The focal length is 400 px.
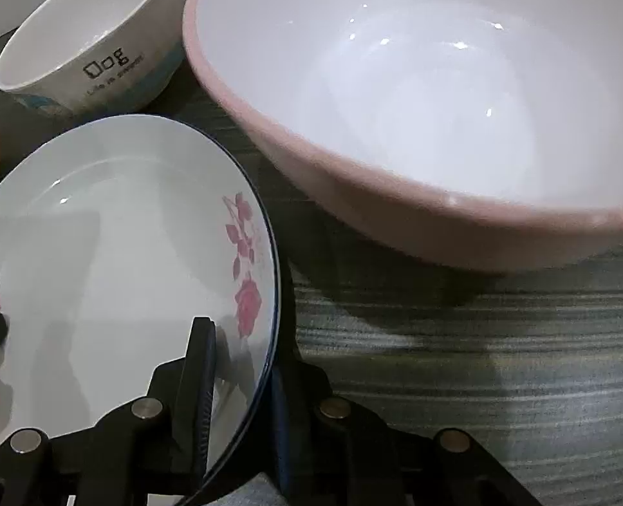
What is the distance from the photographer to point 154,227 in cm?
14.6

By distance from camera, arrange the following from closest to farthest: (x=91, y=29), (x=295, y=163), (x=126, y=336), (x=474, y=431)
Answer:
(x=295, y=163) < (x=474, y=431) < (x=126, y=336) < (x=91, y=29)

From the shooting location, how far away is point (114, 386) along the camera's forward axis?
0.12 meters

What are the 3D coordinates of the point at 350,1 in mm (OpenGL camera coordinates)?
(19, 96, -132)

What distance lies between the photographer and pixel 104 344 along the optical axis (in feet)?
0.44

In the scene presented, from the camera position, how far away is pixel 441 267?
5.23 inches

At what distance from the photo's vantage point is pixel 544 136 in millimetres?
124

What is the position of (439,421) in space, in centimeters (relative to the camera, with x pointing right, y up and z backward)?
(4.2, -5.3, -11.4)

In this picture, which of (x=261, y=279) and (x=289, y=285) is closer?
(x=261, y=279)

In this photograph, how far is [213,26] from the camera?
0.305 feet

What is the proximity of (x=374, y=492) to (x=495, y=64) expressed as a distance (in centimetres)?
14.2

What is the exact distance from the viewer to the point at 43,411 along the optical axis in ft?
0.40

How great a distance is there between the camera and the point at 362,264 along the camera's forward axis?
139mm

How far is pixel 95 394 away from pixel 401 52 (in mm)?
176

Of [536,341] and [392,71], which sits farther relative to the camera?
[392,71]

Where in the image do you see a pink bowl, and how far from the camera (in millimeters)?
[456,77], 135 millimeters

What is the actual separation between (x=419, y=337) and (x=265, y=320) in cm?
5.2
